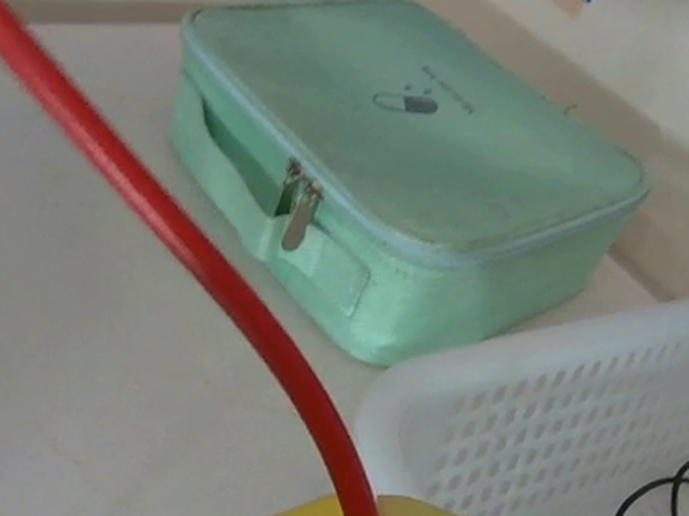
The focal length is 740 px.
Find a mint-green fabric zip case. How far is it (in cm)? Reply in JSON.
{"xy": [427, 203], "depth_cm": 36.5}
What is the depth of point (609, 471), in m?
0.354
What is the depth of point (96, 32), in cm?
58.5
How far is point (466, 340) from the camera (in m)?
0.416
